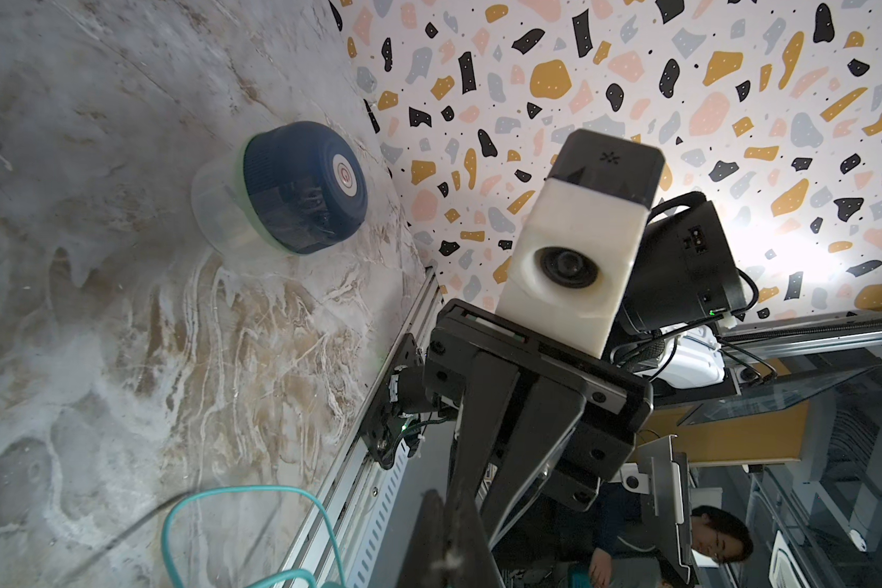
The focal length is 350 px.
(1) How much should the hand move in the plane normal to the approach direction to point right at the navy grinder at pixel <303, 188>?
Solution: 10.0 cm left; 4.7 cm up.
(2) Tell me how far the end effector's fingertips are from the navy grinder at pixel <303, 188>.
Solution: 21.7 cm.
